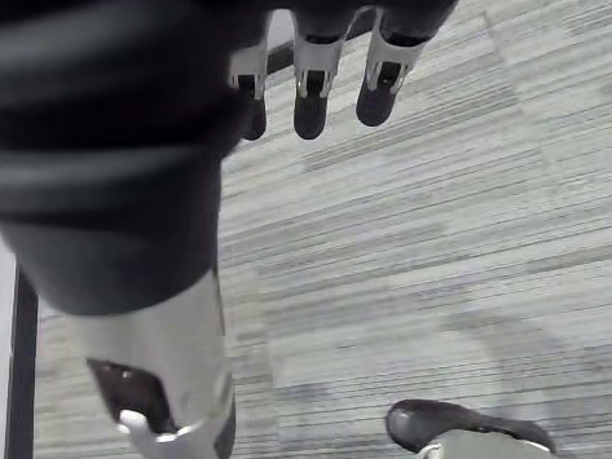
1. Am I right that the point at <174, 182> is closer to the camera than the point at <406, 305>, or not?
Yes.
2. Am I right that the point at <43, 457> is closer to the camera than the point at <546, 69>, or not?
No.
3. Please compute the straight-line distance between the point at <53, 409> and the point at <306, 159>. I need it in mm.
752 mm.
